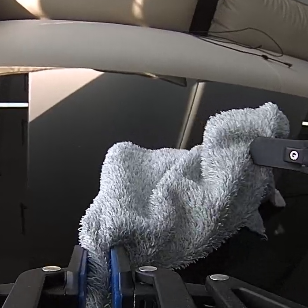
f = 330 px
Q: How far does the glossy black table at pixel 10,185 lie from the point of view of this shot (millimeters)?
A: Its depth is about 241mm.
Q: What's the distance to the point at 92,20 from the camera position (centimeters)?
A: 116.5cm.
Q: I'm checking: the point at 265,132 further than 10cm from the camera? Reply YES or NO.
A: YES.
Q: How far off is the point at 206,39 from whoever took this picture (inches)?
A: Roughly 45.8in.
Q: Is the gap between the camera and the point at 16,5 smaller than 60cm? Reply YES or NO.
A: NO.
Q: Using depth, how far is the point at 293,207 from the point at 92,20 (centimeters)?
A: I get 109.6cm.
